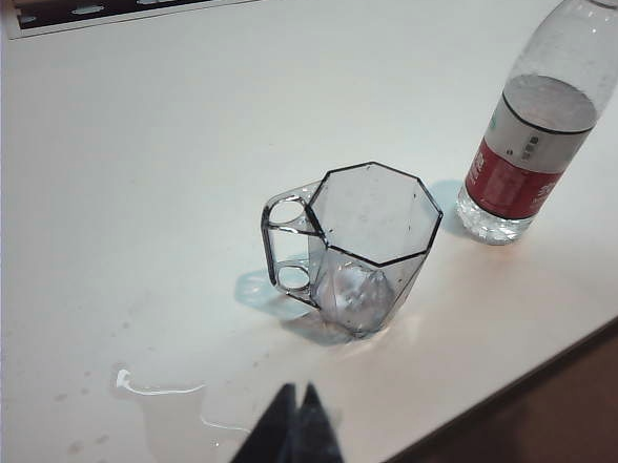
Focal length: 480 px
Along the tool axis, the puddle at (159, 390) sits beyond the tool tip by 14.6 cm.
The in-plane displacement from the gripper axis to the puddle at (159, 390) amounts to 11.0 cm left and 16.8 cm down.
